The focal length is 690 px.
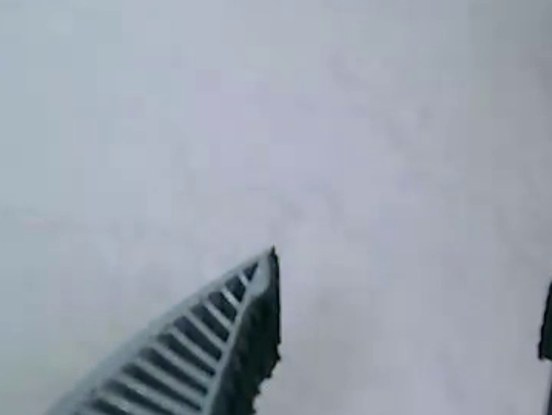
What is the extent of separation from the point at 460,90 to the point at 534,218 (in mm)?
52

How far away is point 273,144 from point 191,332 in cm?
13.8

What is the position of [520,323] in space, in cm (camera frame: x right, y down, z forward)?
(6.7, 3.1, 19.0)

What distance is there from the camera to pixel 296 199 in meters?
0.227

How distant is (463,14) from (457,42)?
13 mm

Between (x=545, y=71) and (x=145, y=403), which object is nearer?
(x=145, y=403)

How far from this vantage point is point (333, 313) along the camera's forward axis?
0.206 m

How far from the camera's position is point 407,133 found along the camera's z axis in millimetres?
227

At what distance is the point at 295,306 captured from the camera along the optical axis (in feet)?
0.692

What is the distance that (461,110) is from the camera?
0.225 metres

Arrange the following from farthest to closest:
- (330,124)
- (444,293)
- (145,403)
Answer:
(330,124) > (444,293) > (145,403)

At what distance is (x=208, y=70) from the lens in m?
0.265

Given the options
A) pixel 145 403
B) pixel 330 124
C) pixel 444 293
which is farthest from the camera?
pixel 330 124

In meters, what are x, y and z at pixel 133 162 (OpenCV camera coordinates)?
(-0.051, -0.016, 0.254)

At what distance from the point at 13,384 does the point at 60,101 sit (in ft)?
0.359

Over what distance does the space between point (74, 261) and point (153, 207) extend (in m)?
0.031

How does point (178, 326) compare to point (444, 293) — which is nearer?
point (178, 326)

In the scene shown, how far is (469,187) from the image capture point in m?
0.212

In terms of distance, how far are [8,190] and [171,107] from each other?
0.067m

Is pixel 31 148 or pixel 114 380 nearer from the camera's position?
pixel 114 380

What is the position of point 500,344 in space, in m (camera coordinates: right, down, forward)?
(0.061, 0.037, 0.189)

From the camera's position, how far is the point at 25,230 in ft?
0.832

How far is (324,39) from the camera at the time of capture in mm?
255
